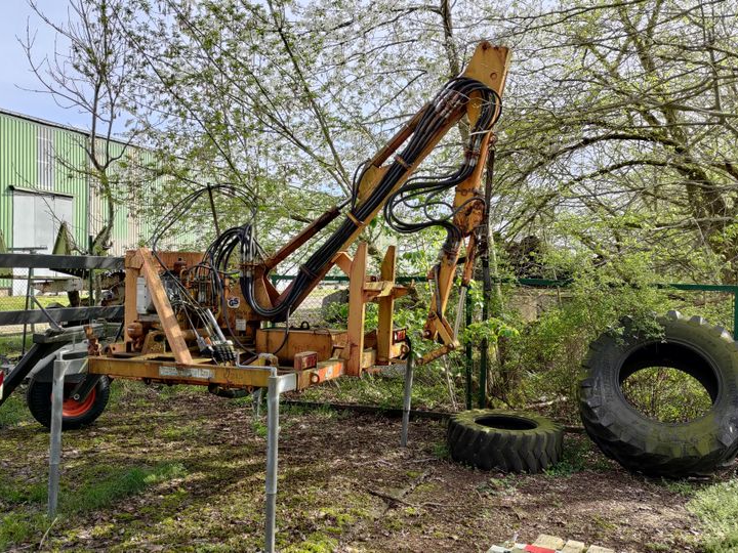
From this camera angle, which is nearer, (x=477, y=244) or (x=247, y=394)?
(x=477, y=244)

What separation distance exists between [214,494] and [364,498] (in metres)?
1.06

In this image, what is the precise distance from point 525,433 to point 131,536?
3.04 m

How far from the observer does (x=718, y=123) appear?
6444mm

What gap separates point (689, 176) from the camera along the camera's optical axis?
8.51 meters

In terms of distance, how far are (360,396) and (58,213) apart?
21758 mm

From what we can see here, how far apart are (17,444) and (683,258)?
24.1 feet

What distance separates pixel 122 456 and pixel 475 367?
3.61 meters

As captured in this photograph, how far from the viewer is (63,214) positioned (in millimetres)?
24896

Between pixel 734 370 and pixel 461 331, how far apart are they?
2.42 m

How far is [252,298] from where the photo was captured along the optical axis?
4707 millimetres

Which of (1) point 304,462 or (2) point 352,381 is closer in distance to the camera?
(1) point 304,462

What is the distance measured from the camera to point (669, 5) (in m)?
6.68

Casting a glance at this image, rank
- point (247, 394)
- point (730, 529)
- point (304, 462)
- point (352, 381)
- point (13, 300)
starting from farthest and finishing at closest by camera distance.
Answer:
point (13, 300) > point (352, 381) > point (247, 394) > point (304, 462) > point (730, 529)

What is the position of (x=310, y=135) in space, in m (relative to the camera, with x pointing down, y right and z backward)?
(-1.82, -0.77, -7.95)

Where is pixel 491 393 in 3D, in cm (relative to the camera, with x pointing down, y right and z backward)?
(126, 131, -664)

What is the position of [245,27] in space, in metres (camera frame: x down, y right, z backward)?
(-3.18, -1.58, -7.82)

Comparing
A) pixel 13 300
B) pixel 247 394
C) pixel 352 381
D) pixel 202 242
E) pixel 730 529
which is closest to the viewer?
pixel 730 529

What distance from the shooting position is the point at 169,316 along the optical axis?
404 centimetres

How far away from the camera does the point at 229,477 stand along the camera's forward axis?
4.70 meters

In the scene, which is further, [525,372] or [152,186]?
[152,186]

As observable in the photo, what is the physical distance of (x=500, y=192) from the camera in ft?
24.5

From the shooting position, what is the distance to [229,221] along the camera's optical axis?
8605mm
